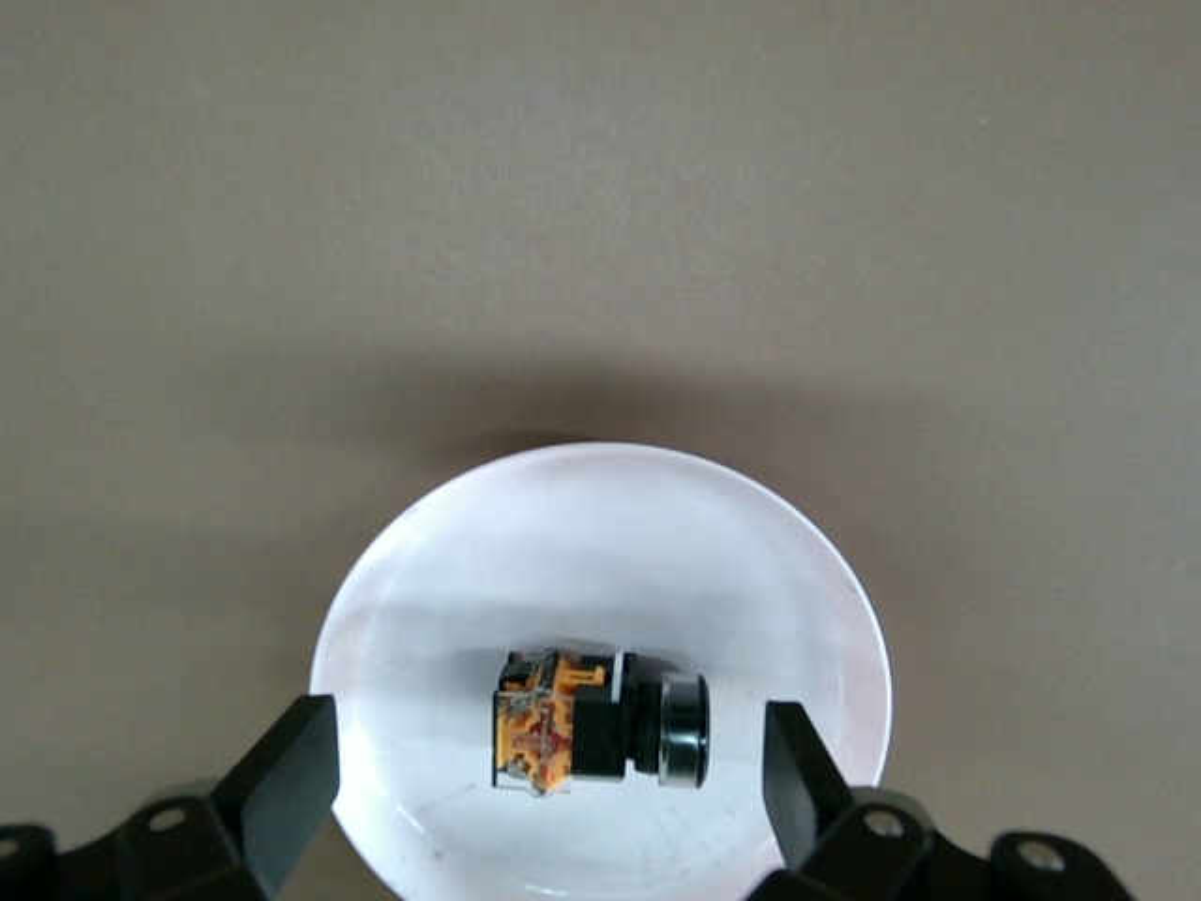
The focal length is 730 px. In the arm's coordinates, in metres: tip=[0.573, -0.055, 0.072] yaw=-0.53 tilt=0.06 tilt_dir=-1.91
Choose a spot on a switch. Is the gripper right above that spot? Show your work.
Switch: at (592, 721)
Spot straight below the gripper: (567, 594)
Error right in the picture ≈ 0.007 m
Error up in the picture ≈ -0.030 m
Picture right, in the arm's axes = (cos(yaw), sin(yaw)) = (cos(-0.53), sin(-0.53)) = (0.863, -0.506)
Picture up, in the arm's axes = (-sin(yaw), cos(yaw)) = (0.506, 0.863)
Move = error right × picture right + error up × picture up = 0.007 × (0.863, -0.506) + (-0.030) × (0.506, 0.863) = (-0.009, -0.029) m
Target = tip + move = (0.573, -0.055) + (-0.009, -0.029) = (0.564, -0.084) m
Distance to move = √((-0.009)² + (-0.029)²) = 0.030 m
Lined up (within 0.02 m)? 0.030 ≥ 0.02, so no
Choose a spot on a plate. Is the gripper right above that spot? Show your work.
Plate: at (601, 535)
Spot straight below the gripper: (567, 594)
Error right in the picture ≈ 0.011 m
Error up in the picture ≈ 0.020 m
Picture right, in the arm's axes = (cos(yaw), sin(yaw)) = (cos(-0.53), sin(-0.53)) = (0.863, -0.506)
Picture up, in the arm's axes = (-sin(yaw), cos(yaw)) = (0.506, 0.863)
Move = error right × picture right + error up × picture up = 0.011 × (0.863, -0.506) + 0.020 × (0.506, 0.863) = (0.020, 0.012) m
Target = tip + move = (0.573, -0.055) + (0.020, 0.012) = (0.593, -0.043) m
Distance to move = √(0.020² + 0.012²) = 0.023 m
Lined up (within 0.02 m)? 0.023 ≥ 0.02, so no
